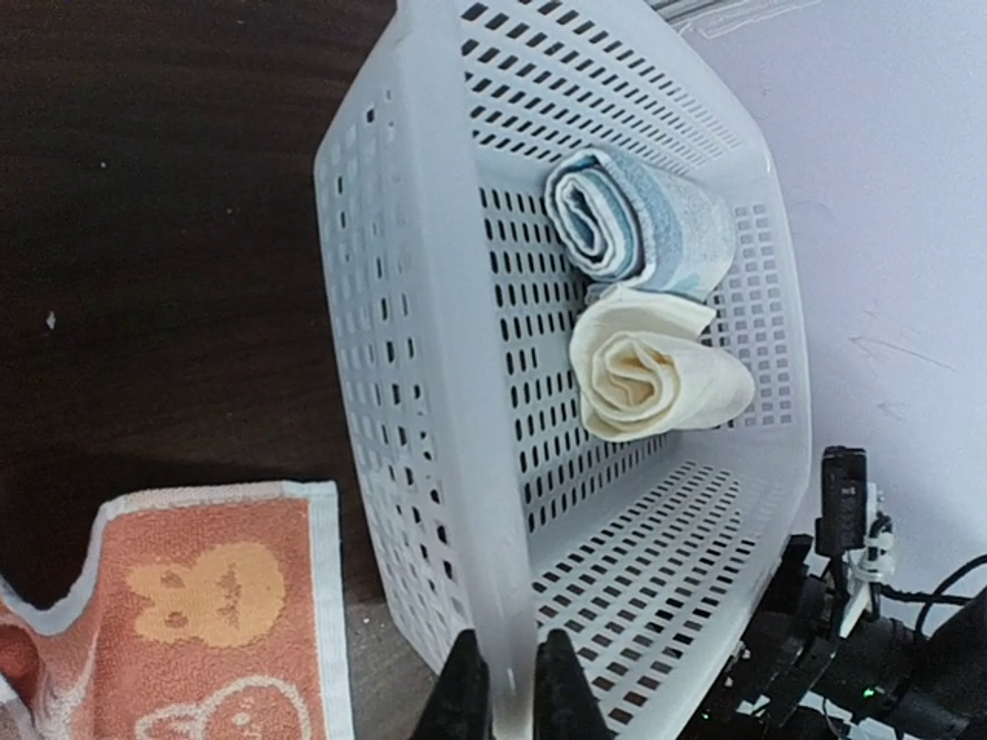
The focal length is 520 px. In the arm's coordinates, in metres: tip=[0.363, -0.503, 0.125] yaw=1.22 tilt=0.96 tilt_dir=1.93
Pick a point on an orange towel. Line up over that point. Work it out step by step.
Orange towel: at (196, 628)
Where the gripper would land: (284, 561)
Offset right in the picture ≈ -0.034 m
Offset up in the picture ≈ -0.022 m
Picture right, in the arm's axes = (cos(yaw), sin(yaw)) = (cos(1.22), sin(1.22)) = (0.344, 0.939)
Picture up, in the arm's axes = (-sin(yaw), cos(yaw)) = (-0.939, 0.344)
Move = offset right · picture right + offset up · picture up = -0.034 · (0.344, 0.939) + (-0.022) · (-0.939, 0.344) = (0.009, -0.039) m
Target = tip + move = (0.363, -0.503) + (0.009, -0.039) = (0.372, -0.542) m
Length of the move = √(0.009² + (-0.039)²) = 0.040 m
Already lined up (within 0.02 m)? 0.040 ≥ 0.02, so no
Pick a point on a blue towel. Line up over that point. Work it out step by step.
Blue towel: at (639, 227)
Where the gripper would land: (284, 561)
Offset right in the picture ≈ 0.134 m
Offset up in the picture ≈ 0.148 m
Picture right, in the arm's axes = (cos(yaw), sin(yaw)) = (cos(1.22), sin(1.22)) = (0.344, 0.939)
Picture up, in the arm's axes = (-sin(yaw), cos(yaw)) = (-0.939, 0.344)
Move = offset right · picture right + offset up · picture up = 0.134 · (0.344, 0.939) + 0.148 · (-0.939, 0.344) = (-0.093, 0.177) m
Target = tip + move = (0.363, -0.503) + (-0.093, 0.177) = (0.270, -0.326) m
Length of the move = √((-0.093)² + 0.177²) = 0.200 m
Already lined up (within 0.02 m)? 0.200 ≥ 0.02, so no
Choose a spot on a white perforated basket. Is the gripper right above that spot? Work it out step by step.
White perforated basket: at (571, 555)
Where the gripper would land: (284, 561)
Offset right in the picture ≈ 0.144 m
Offset up in the picture ≈ -0.011 m
Picture right, in the arm's axes = (cos(yaw), sin(yaw)) = (cos(1.22), sin(1.22)) = (0.344, 0.939)
Picture up, in the arm's axes = (-sin(yaw), cos(yaw)) = (-0.939, 0.344)
Move = offset right · picture right + offset up · picture up = 0.144 · (0.344, 0.939) + (-0.011) · (-0.939, 0.344) = (0.060, 0.131) m
Target = tip + move = (0.363, -0.503) + (0.060, 0.131) = (0.423, -0.372) m
Length of the move = √(0.060² + 0.131²) = 0.144 m
Lined up (within 0.02 m)? 0.144 ≥ 0.02, so no
